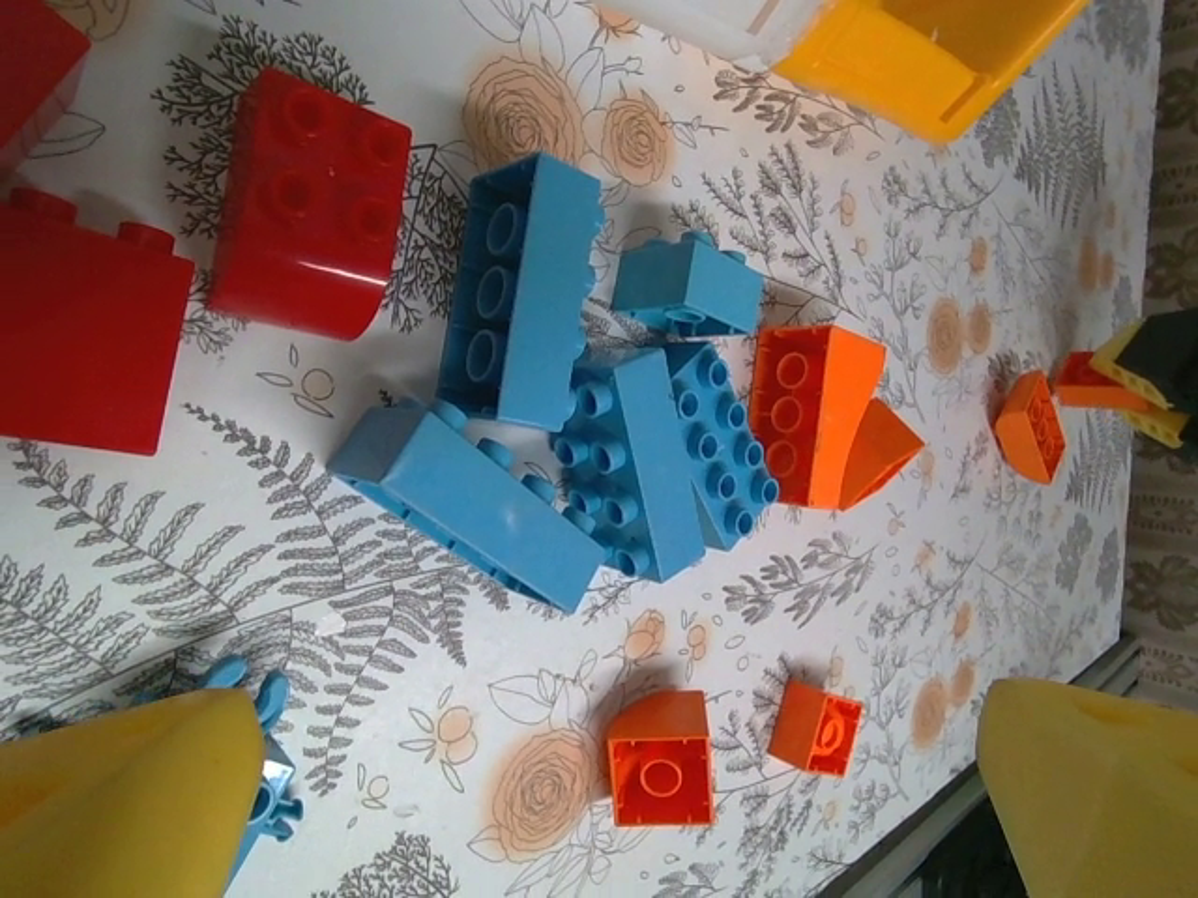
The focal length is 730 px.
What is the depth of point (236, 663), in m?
0.151
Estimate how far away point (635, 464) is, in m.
0.195
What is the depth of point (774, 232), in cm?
27.5
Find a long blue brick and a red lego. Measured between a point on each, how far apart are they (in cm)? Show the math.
Long blue brick: at (534, 216), depth ~ 16.8 cm
Red lego: at (319, 173), depth ~ 14.8 cm
Offset in the image plane ~ 4.2 cm
Depth offset = 16.8 - 14.8 = 2.0 cm
Straight-line distance = sqrt(offset in the image plane**2 + depth offset**2) = sqrt(4.2**2 + 2.0**2) = 4.7 cm
